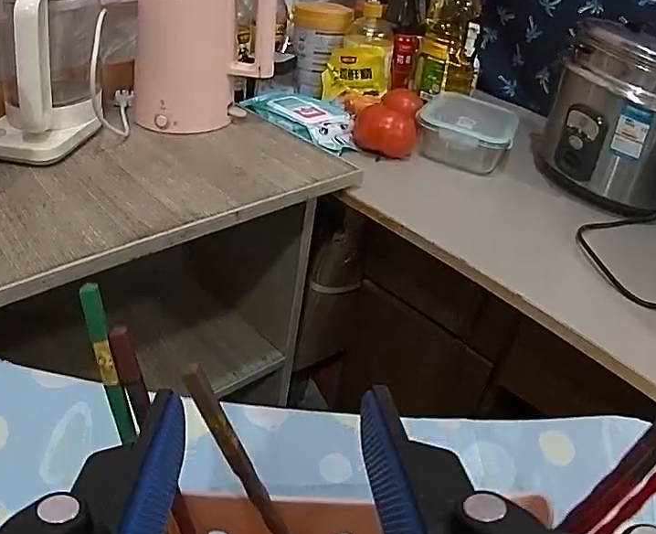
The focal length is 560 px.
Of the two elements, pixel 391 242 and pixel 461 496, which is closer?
pixel 461 496

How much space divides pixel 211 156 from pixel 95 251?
0.246 meters

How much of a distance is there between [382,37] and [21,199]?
24.87 inches

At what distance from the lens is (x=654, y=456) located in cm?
20.6

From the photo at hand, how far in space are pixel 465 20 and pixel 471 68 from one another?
96 millimetres

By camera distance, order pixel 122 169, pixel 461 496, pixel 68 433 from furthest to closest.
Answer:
1. pixel 122 169
2. pixel 68 433
3. pixel 461 496

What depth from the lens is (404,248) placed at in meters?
0.852

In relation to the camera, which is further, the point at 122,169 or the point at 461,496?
the point at 122,169

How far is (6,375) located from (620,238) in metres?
0.778

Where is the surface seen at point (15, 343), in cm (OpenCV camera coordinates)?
(-51.5, 13.0, 82.4)

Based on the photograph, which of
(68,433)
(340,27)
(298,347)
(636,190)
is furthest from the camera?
(298,347)

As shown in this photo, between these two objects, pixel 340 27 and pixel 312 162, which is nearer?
pixel 312 162

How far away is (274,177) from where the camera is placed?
673 millimetres

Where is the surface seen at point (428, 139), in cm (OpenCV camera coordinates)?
(15.5, -19.4, 83.9)

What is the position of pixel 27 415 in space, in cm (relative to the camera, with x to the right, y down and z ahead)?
(-23.3, 11.9, 38.6)

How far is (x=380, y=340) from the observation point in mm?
957

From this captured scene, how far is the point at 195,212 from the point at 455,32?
0.620m

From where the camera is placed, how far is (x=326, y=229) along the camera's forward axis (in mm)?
903

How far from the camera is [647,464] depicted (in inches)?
8.19

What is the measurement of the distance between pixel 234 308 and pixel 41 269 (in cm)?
53.9

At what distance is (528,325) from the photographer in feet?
2.264

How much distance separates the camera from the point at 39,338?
0.844 metres

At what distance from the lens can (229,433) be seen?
0.210m
